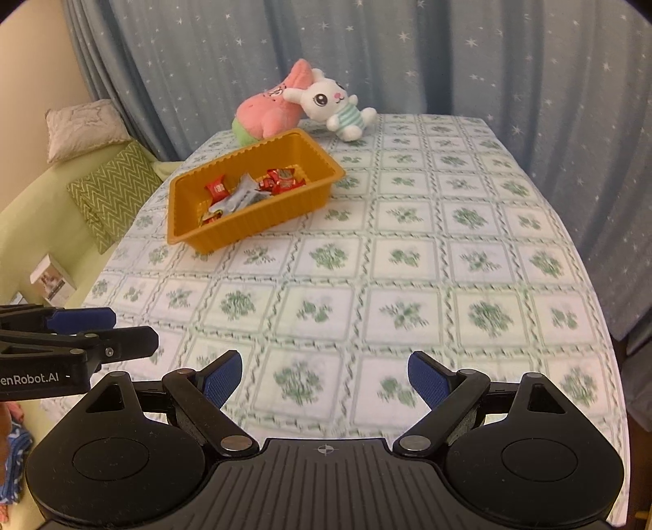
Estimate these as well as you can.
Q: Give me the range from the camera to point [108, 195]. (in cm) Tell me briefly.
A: From the lens, point [108, 195] is about 102.9 centimeters away.
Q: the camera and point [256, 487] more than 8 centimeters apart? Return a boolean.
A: false
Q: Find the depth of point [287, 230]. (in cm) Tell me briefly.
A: In this image, the depth of point [287, 230] is roughly 45.5 centimeters.
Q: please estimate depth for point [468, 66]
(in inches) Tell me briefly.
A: Point [468, 66] sits 23.4 inches from the camera.
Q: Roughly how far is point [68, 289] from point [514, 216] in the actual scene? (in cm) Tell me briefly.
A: The vector from point [68, 289] to point [514, 216] has a length of 146.8 centimeters.
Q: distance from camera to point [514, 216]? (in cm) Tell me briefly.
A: The distance from the camera to point [514, 216] is 39.9 centimeters.
